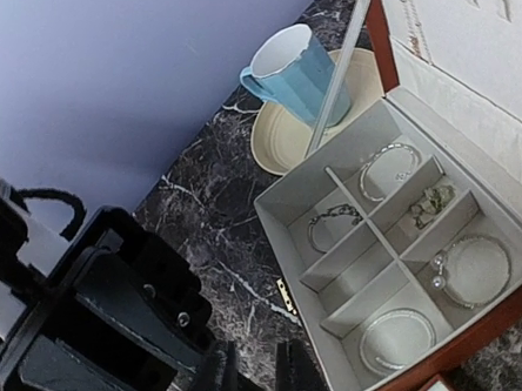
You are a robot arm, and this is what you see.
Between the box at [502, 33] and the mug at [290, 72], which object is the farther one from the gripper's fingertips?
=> the mug
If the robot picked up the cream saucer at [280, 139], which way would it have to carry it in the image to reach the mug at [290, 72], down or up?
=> up
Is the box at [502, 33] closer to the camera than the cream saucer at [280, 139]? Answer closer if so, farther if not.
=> closer
